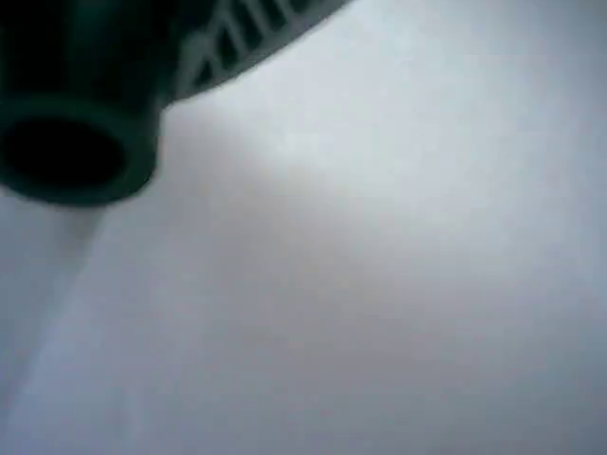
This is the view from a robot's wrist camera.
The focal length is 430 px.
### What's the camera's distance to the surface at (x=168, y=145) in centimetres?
It's about 13.8 centimeters away.

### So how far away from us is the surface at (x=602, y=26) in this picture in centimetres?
Depth: 11.7 centimeters.

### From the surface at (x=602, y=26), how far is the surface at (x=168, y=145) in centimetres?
About 13.0 centimeters apart.

